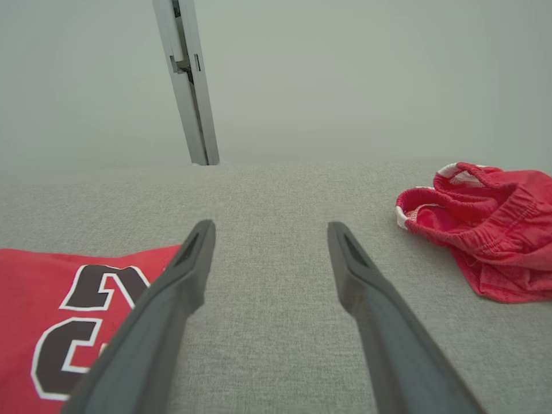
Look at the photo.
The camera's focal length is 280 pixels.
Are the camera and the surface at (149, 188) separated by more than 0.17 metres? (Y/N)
Y

